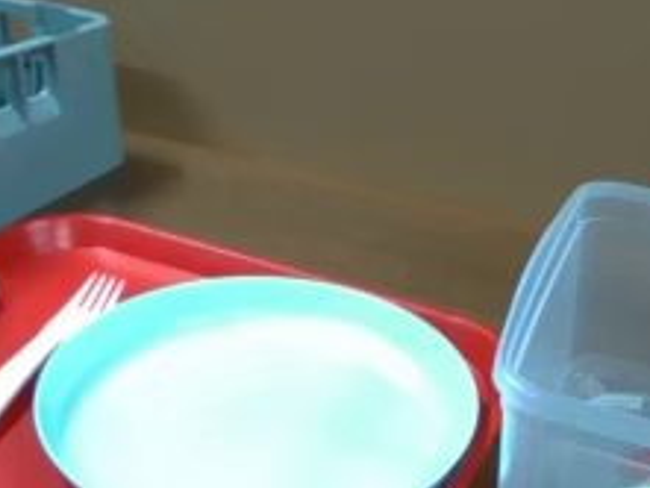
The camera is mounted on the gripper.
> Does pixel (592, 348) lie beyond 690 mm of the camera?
Nope
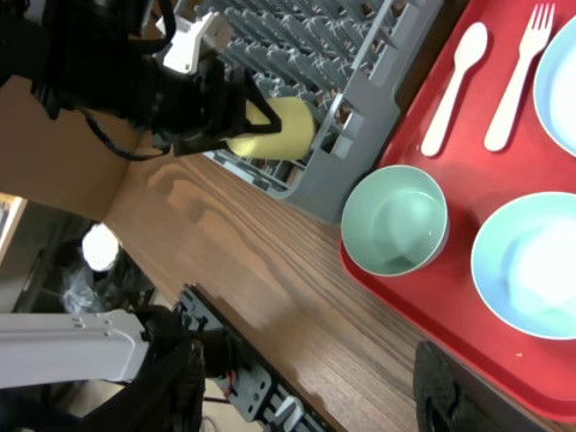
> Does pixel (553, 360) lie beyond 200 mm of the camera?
Yep
